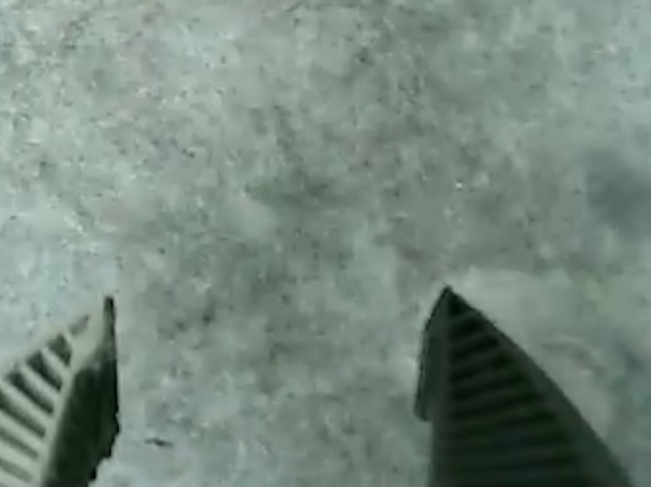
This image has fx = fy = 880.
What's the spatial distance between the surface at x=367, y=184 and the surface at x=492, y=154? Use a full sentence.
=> The vector from the surface at x=367, y=184 to the surface at x=492, y=154 has a length of 0.9 in.
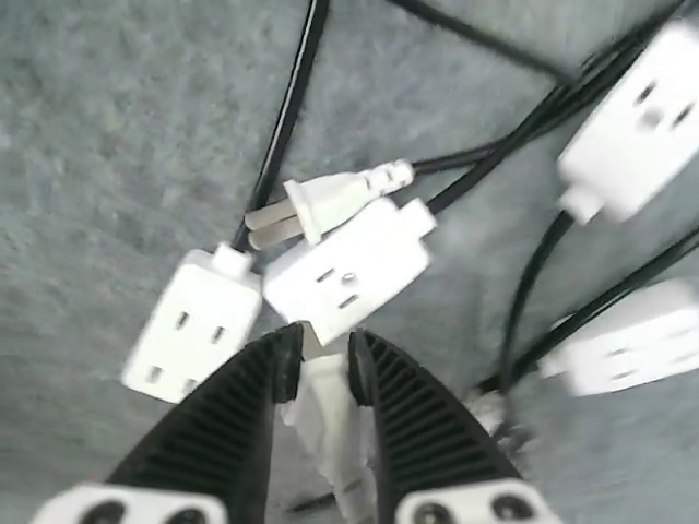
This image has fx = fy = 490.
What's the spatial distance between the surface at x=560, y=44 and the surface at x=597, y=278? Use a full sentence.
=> The vector from the surface at x=560, y=44 to the surface at x=597, y=278 has a length of 3.5 in.
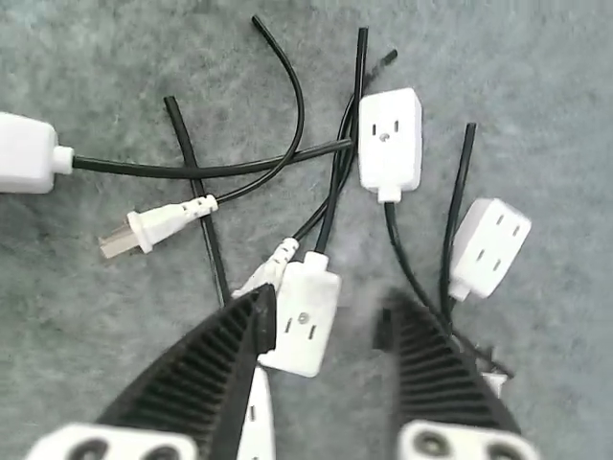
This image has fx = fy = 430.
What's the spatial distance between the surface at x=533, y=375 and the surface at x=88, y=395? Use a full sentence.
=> The vector from the surface at x=533, y=375 to the surface at x=88, y=395 has a length of 9.4 in.
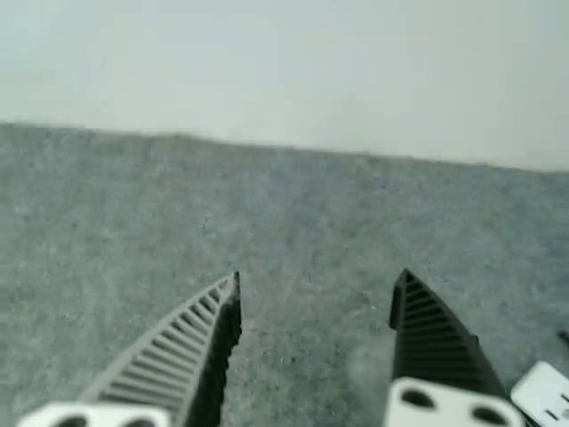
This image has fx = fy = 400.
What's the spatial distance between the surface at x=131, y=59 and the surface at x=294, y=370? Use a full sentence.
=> The vector from the surface at x=131, y=59 to the surface at x=294, y=370 has a length of 11.3 in.
